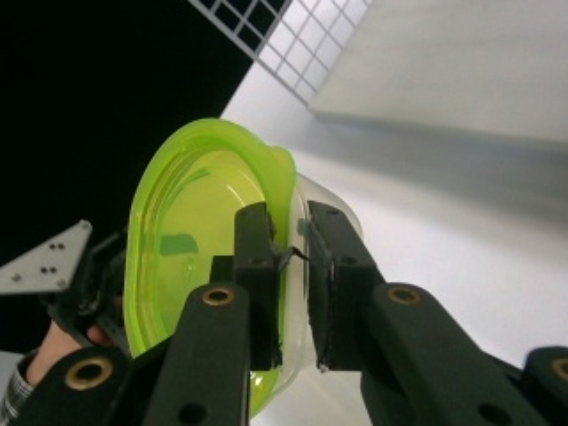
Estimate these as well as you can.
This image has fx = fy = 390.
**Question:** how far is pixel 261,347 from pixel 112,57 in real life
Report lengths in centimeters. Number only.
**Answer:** 112.0

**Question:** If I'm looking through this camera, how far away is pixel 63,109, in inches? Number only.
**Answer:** 38.7

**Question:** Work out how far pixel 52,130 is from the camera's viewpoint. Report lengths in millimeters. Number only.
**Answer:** 987

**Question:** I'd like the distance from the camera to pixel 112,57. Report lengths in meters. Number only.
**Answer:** 1.003

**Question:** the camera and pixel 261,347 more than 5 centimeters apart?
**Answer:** Yes

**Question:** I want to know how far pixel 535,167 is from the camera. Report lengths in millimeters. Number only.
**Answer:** 226

